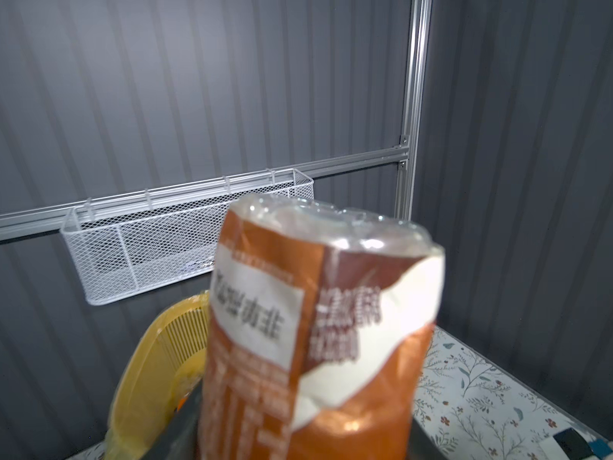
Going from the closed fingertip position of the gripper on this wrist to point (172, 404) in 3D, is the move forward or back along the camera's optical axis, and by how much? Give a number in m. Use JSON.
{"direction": "forward", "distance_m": 0.302}

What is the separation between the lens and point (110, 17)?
35.7 cm

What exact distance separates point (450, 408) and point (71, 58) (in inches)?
35.20

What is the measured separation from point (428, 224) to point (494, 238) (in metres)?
0.171

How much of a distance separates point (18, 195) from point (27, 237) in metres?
0.064

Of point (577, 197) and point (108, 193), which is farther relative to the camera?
point (577, 197)

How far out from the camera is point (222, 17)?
433mm

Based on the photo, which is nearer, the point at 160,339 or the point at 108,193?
the point at 160,339

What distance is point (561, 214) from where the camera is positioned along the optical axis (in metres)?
0.526

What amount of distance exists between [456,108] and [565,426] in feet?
2.149

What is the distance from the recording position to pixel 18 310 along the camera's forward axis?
1.307 ft

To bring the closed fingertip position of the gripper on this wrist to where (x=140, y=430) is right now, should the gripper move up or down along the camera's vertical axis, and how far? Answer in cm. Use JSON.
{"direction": "down", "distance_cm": 17.4}

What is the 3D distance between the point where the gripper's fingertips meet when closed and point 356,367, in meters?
0.053

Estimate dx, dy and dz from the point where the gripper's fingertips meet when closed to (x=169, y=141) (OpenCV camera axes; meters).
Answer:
(-0.238, -0.199, 0.352)

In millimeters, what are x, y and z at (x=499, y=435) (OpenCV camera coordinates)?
(369, 370, 519)

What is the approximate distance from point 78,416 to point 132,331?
0.197 m

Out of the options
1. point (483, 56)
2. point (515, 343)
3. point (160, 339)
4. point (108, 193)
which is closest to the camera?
point (160, 339)

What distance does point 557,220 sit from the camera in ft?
1.746

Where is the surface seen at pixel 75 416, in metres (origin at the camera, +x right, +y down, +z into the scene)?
(-0.471, 0.354, 0.495)

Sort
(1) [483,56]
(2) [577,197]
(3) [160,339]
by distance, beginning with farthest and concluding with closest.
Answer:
(1) [483,56] > (2) [577,197] > (3) [160,339]

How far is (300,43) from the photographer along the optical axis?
0.519 m

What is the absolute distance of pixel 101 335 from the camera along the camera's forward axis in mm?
479

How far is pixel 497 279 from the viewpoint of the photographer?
653mm

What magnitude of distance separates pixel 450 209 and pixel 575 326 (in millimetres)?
322

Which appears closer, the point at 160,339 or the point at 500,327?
the point at 160,339

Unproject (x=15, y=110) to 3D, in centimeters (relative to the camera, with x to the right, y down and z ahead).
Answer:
(-40.6, -15.6, 33.4)

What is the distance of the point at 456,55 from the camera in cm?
61.0
